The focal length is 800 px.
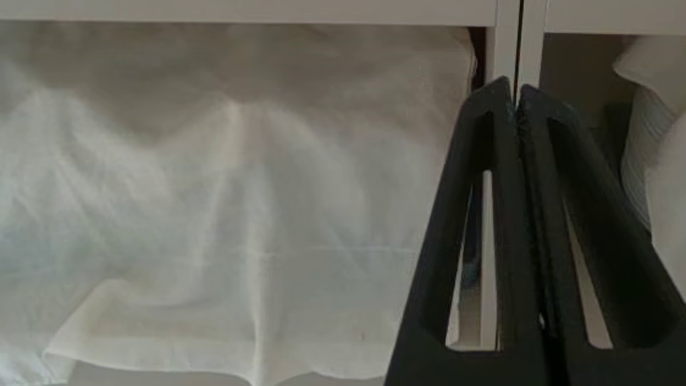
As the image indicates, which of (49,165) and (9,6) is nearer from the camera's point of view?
(9,6)

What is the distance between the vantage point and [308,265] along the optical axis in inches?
31.28

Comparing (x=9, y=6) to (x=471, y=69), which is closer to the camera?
(x=9, y=6)

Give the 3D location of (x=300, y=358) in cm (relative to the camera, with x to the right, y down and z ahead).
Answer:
(-3.8, 16.3, 81.9)

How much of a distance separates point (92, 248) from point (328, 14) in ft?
1.460

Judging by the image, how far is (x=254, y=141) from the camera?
75.3 cm

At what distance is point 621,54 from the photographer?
2.357 feet

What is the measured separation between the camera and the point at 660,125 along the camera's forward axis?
0.732 meters

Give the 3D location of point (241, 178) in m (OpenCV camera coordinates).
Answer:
(-0.092, -0.015, 0.767)

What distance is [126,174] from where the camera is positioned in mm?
791

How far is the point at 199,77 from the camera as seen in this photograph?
0.799 meters

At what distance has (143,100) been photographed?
787 millimetres

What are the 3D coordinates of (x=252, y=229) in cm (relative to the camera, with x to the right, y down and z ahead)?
(-8.3, 3.3, 78.3)

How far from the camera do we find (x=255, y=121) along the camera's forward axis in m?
0.749

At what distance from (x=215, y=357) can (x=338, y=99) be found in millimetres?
287

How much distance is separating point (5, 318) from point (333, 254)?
0.352 metres

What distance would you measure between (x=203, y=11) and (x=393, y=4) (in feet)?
0.416

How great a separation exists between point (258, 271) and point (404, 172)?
171mm

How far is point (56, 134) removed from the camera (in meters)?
0.791

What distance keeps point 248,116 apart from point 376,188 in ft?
0.454
